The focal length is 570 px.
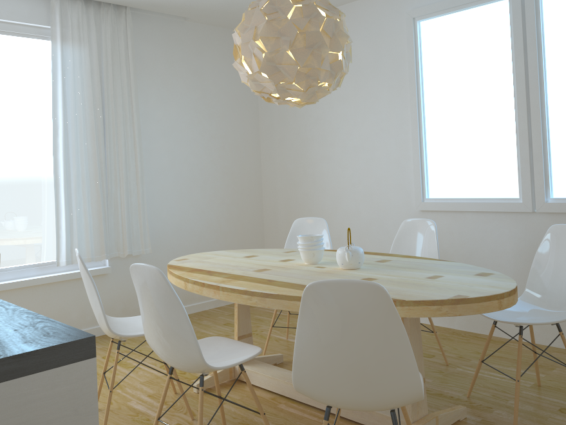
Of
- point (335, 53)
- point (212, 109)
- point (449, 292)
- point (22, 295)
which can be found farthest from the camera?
point (212, 109)

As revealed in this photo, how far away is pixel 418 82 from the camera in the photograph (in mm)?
4377

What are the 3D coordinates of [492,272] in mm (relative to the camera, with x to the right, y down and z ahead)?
(979, 280, 2678)

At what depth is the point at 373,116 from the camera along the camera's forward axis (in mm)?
4762

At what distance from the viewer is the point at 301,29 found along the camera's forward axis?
266 cm

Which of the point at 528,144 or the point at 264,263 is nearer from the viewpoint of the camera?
the point at 264,263

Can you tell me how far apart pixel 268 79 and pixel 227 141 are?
2.81 m

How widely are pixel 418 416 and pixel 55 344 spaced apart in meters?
2.03

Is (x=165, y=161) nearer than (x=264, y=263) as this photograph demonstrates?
No

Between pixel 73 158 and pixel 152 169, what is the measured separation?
0.75 meters

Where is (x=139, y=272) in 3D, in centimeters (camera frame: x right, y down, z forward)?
(-58, 24, 234)

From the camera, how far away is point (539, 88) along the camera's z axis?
12.1 feet

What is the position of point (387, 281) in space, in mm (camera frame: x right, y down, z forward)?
(470, 310, 2594)

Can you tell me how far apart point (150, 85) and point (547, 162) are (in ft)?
10.7

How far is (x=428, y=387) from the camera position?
3277 millimetres

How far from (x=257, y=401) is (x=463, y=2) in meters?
3.11

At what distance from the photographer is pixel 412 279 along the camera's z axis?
2.62 metres

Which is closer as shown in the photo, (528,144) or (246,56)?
(246,56)

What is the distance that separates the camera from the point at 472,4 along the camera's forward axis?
3980mm

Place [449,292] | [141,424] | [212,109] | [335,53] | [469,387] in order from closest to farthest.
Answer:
1. [449,292]
2. [335,53]
3. [141,424]
4. [469,387]
5. [212,109]

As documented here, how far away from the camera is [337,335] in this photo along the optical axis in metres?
1.82

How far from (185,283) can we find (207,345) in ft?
1.34

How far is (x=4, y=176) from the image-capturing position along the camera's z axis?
14.0 feet
